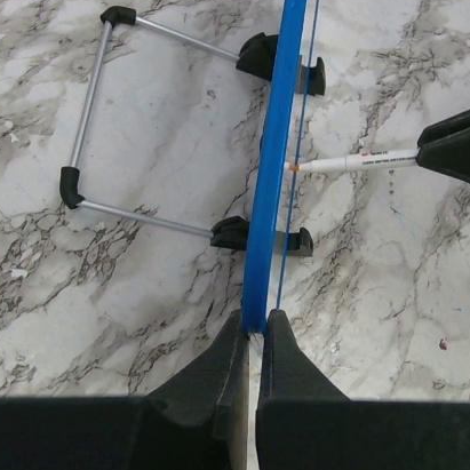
Measured only along the gripper's pointing direction, how far away from the fingertips is the white pen at (380, 160) (centimeters)?

13.1

left or right of the jaws: the white pen at (380, 160)

right

